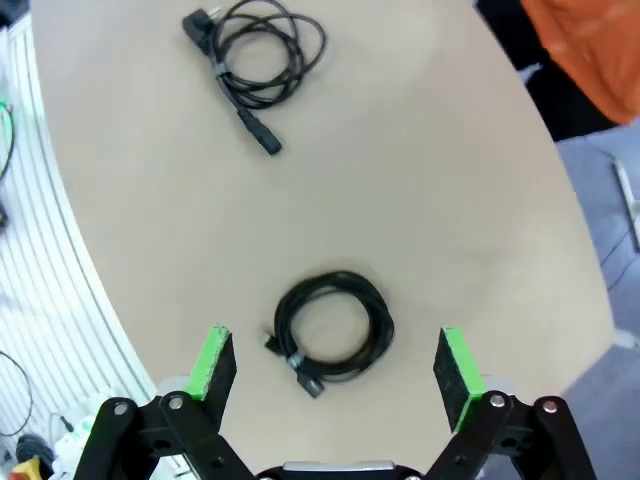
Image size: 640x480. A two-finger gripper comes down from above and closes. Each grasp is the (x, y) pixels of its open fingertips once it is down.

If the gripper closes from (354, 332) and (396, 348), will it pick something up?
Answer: Yes

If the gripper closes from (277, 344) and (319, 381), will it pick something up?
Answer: No

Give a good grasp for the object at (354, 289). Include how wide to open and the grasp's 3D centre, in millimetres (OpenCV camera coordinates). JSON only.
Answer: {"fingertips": [[261, 356], [307, 337]], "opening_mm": 54, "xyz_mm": [-41, 107, 383]}

